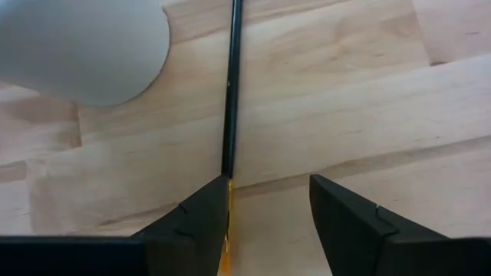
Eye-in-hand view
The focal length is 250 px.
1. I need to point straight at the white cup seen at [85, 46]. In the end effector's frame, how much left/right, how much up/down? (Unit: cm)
You'd move 7.3 centimetres left and 5.7 centimetres up.
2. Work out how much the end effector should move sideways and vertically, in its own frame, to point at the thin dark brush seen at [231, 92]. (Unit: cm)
You'd move 1.9 centimetres left and 3.4 centimetres up.
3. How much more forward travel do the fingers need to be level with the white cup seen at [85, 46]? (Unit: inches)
0.2 inches more.
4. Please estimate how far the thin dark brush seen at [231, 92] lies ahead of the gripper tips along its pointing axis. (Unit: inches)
Around 1.6 inches to go.
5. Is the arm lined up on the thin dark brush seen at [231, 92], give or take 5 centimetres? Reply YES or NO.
YES
